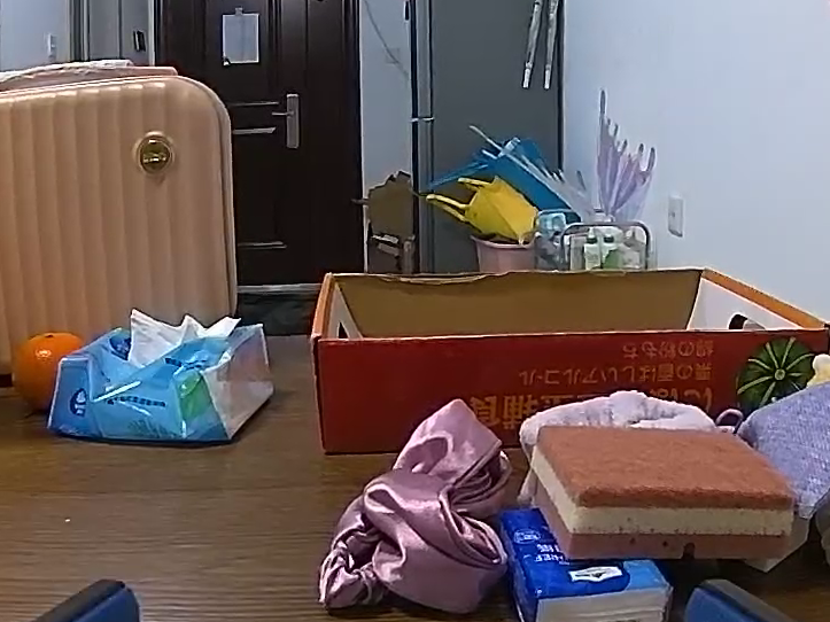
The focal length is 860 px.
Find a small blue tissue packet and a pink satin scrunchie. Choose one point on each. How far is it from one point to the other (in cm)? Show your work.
Small blue tissue packet: at (587, 588), depth ≈ 30.9 cm
Pink satin scrunchie: at (420, 525), depth ≈ 32.5 cm
Difference across the image ≈ 6.6 cm
Depth difference = 32.5 - 30.9 = 1.6 cm
Total distance = √(difference across the image² + depth difference²) = √(6.6² + 1.6²) = 6.8 cm
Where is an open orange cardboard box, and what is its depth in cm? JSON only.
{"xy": [569, 358], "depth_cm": 49.9}
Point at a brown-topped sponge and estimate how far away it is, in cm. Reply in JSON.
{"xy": [661, 490], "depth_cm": 31.8}
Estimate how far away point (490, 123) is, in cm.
315.0
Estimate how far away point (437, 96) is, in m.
3.105
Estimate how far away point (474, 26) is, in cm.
304.2
